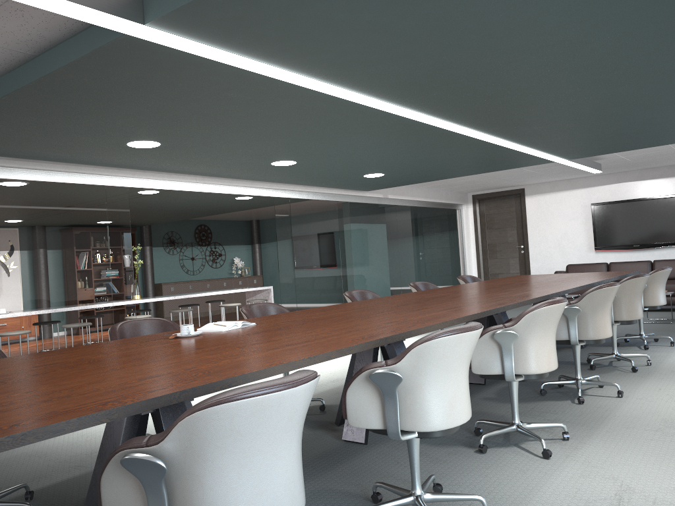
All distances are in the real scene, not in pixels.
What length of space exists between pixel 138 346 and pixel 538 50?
2435mm

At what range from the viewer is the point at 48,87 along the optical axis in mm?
3053

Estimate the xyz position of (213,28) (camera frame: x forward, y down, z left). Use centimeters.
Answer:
(245, -94, 52)

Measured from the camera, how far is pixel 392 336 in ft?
7.81

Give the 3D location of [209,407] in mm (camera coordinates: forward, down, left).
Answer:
(1241, 328, 272)

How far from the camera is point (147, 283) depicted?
40.1 feet

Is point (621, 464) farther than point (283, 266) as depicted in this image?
No

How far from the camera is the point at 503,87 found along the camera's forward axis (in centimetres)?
364

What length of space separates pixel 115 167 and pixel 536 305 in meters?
4.08

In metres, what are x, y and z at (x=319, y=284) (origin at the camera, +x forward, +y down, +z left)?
(7.82, 0.43, 0.24)

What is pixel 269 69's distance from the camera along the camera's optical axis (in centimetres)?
297

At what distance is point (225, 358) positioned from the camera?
6.75ft

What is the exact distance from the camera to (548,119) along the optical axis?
4.62 meters

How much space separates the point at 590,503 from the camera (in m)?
2.32

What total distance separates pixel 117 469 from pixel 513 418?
227 cm

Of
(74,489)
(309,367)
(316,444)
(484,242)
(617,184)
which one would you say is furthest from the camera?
(484,242)

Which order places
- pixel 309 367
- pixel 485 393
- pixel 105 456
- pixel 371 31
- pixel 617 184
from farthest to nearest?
pixel 617 184 > pixel 309 367 > pixel 485 393 > pixel 371 31 > pixel 105 456

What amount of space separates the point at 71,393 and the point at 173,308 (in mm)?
11203

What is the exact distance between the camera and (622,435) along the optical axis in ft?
10.2

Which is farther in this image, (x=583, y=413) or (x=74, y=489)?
(x=583, y=413)

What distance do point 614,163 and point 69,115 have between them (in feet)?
24.8

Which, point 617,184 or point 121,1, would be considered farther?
point 617,184

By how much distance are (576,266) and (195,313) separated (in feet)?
25.9
